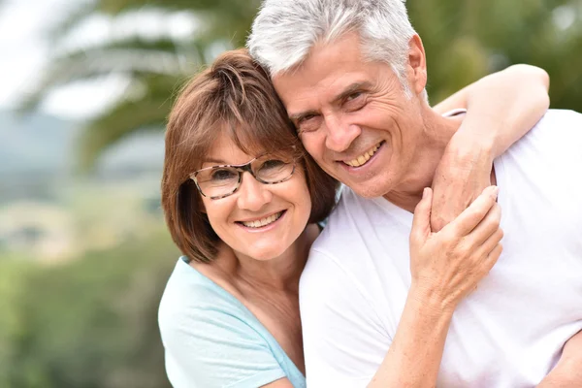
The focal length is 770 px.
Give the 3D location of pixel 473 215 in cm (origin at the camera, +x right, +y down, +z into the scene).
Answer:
(57, 7, 238)

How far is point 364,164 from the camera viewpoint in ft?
8.21

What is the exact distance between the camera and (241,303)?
2.80 meters

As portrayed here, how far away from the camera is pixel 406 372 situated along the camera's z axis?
92.4 inches

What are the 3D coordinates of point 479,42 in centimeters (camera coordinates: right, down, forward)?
(193, -155, 784)

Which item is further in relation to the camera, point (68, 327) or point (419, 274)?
point (68, 327)

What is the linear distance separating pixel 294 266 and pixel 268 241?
14.7 inches

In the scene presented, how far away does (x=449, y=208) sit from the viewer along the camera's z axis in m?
2.45

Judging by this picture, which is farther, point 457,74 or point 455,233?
point 457,74

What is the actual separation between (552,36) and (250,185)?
6.15 meters

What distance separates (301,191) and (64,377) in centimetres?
855

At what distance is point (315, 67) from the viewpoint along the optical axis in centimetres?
238

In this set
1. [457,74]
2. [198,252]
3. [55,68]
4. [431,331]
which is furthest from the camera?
[55,68]

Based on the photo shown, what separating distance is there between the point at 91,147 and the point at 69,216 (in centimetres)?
501

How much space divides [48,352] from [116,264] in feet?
4.84

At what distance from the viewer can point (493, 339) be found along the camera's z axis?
2.48 meters

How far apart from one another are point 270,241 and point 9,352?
29.1 feet

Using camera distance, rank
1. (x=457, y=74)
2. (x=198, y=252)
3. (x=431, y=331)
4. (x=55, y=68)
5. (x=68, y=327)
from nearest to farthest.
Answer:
(x=431, y=331) → (x=198, y=252) → (x=457, y=74) → (x=55, y=68) → (x=68, y=327)

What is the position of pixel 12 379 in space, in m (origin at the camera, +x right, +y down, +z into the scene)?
(-3.84, 2.55, 10.53)

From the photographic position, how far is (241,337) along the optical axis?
2701 millimetres

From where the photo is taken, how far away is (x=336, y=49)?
93.1 inches

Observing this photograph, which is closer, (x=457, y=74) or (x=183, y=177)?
(x=183, y=177)

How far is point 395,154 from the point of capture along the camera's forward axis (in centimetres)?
252
